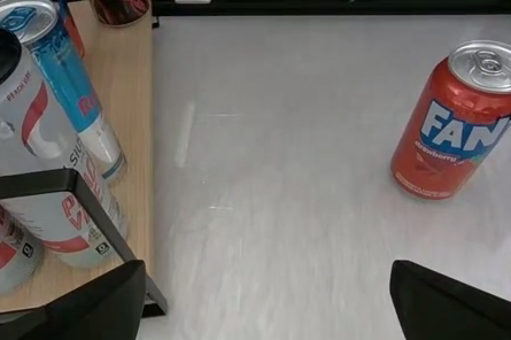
**Taking rightward in the camera view as positive, is the sideways position of the red can located at (475,93) minus that of the gripper positive or negative? Format: JSON**
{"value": "positive"}

**Suppose a hand presses on the camera-view right side of the red can located at (475,93) and shoves it sideways; will the red can located at (475,93) go toward the gripper or away from the gripper? Format: JSON**
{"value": "toward the gripper"}

